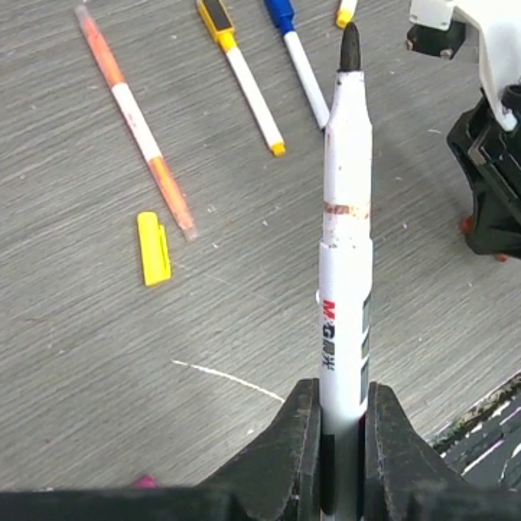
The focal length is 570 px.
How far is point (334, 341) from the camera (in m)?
0.11
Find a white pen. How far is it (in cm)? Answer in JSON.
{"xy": [344, 292], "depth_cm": 10.5}
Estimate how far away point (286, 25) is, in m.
0.37
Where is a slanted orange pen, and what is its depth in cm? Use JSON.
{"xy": [104, 57], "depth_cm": 33.1}
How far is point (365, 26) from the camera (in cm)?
39.6
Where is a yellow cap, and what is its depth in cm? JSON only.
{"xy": [152, 234], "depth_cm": 32.2}
